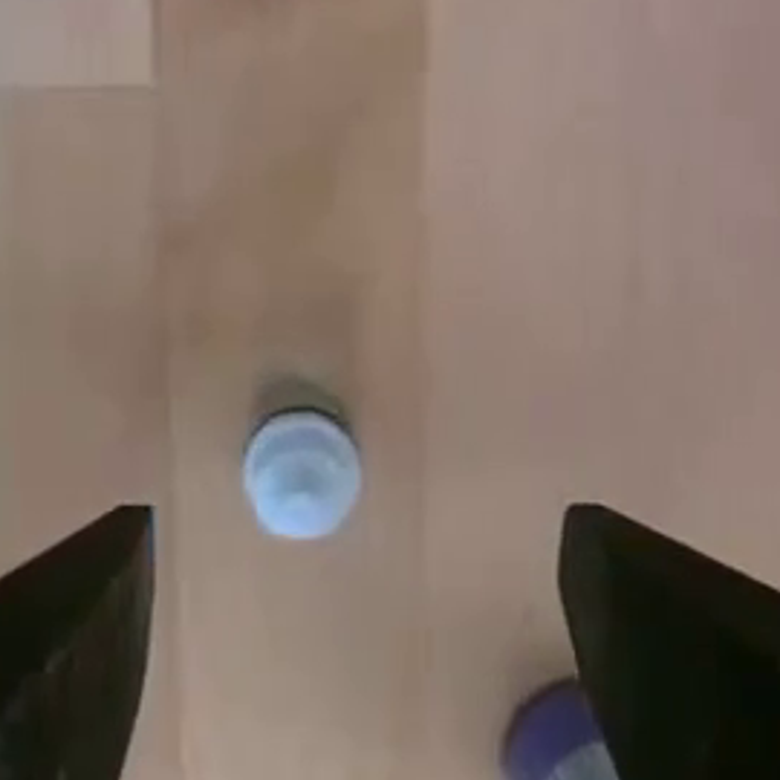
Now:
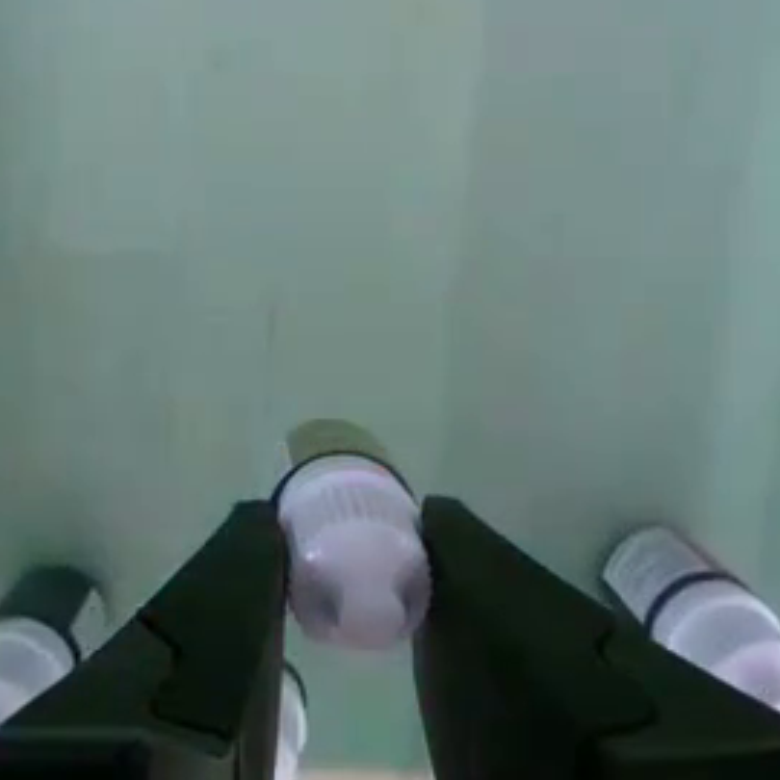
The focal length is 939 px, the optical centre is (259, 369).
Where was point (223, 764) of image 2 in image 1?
on the gripper
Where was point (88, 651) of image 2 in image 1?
on the gripper
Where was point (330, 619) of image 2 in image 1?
moved
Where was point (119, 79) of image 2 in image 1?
out of view
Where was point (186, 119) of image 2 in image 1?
out of view
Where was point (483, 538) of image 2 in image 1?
on the gripper
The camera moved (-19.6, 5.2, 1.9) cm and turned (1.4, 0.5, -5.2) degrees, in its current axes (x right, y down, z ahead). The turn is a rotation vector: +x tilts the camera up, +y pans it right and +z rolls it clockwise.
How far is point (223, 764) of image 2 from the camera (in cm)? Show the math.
Match in image 1: it moves with the camera, so can't triangulate
Depth by eye: about 5.0 cm
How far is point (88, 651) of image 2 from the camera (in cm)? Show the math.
Match in image 1: it moves with the camera, so can't triangulate
Depth by eye: about 15.4 cm
